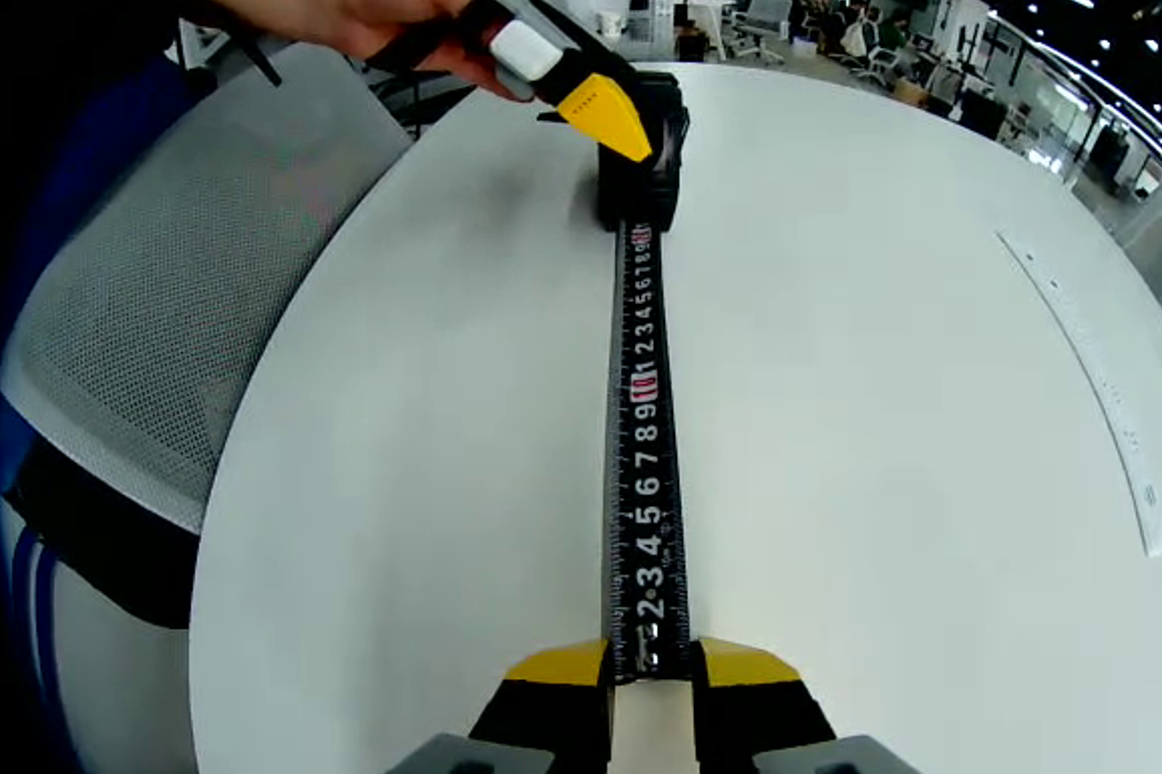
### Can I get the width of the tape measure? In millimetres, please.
22

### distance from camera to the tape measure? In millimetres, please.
114

